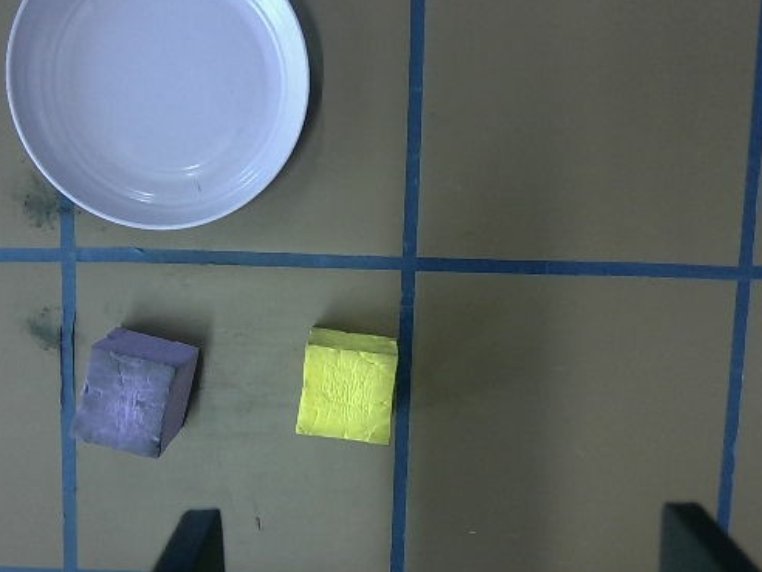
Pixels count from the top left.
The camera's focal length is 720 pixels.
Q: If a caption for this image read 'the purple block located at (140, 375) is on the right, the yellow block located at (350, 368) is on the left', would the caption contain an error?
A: yes
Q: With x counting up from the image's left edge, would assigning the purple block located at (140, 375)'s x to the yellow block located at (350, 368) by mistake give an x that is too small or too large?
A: too small
